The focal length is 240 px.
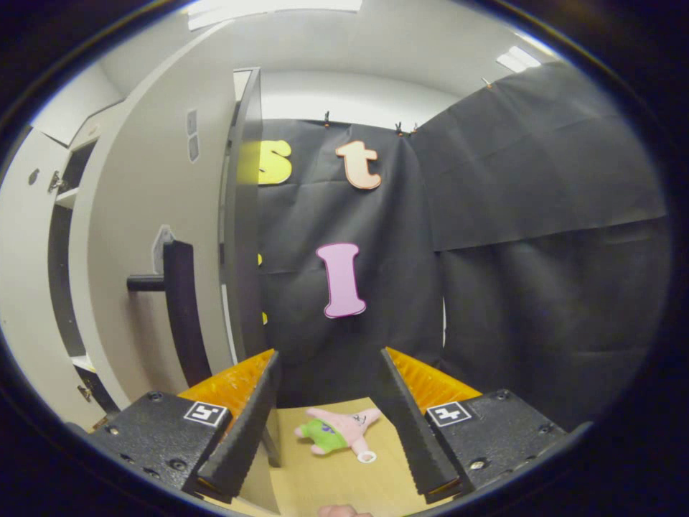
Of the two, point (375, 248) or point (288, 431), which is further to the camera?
point (375, 248)

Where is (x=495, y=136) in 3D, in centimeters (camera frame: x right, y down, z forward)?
(56.5, -50.4, 58.7)

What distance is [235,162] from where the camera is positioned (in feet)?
0.988

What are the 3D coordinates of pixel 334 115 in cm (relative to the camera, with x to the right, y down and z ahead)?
(-3.6, -84.4, 98.2)

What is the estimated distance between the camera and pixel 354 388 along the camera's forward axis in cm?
83.6

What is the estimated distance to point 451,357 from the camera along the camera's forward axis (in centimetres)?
89.7

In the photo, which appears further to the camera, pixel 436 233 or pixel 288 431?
pixel 436 233

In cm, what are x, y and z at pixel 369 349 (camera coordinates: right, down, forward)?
(11.0, 41.7, 86.6)

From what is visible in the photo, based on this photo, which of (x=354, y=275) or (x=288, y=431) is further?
(x=354, y=275)

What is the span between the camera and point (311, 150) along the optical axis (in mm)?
913

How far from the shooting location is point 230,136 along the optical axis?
30.0cm

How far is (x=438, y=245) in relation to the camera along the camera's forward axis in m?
0.953

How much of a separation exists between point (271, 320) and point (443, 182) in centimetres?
94.9

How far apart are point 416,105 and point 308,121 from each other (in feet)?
2.455

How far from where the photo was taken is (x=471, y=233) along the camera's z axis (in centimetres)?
79.5

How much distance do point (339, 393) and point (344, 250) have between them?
0.682 meters

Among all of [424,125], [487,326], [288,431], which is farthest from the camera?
[424,125]

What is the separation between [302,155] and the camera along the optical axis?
2.940 ft

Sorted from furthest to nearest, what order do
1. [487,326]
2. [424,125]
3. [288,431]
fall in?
[424,125] → [487,326] → [288,431]

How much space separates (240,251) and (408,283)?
2.435ft

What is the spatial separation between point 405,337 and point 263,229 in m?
0.769

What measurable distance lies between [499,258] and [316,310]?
2.326 ft

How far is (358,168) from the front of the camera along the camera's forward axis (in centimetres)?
94.5
